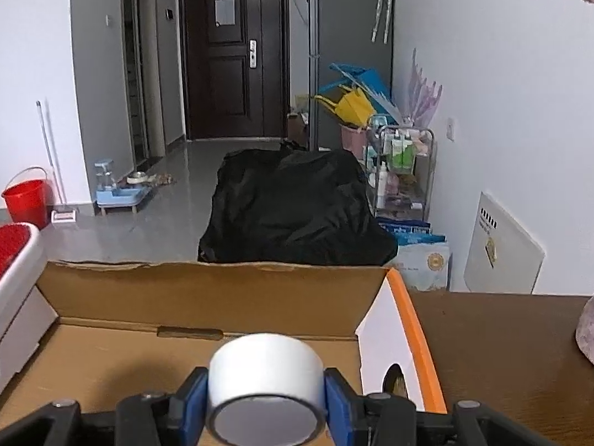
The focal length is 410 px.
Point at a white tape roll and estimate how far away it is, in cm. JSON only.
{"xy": [266, 382], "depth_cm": 12.0}
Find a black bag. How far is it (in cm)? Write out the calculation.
Pixel: (299, 213)
Edge pixels: (211, 201), (370, 205)
Size in the image = sqrt((370 - 211)**2 + (205 - 201)**2) = 159 px
Physical size ~ 51.1 cm
Depth = focal length * physical size / size in the image = 410 * 51.1 / 159 = 131.8 cm
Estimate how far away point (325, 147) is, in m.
2.73
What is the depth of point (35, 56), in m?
2.04
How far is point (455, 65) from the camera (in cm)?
134.1
